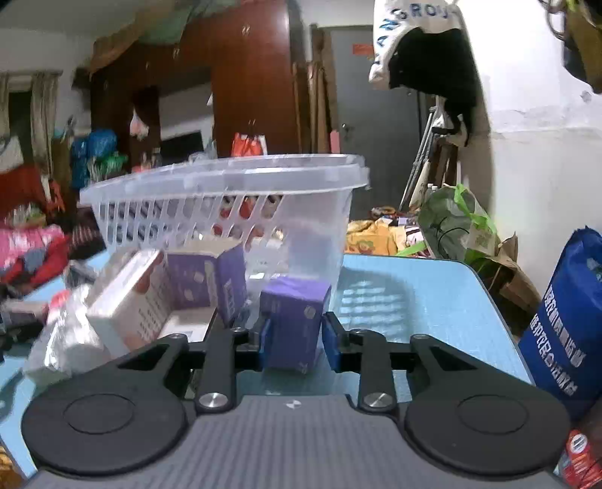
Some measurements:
Locate a small purple box with one point. -> (295, 323)
Point to the blue table, then give the depth in m. -> (432, 293), 0.3 m
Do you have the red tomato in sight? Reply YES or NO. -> NO
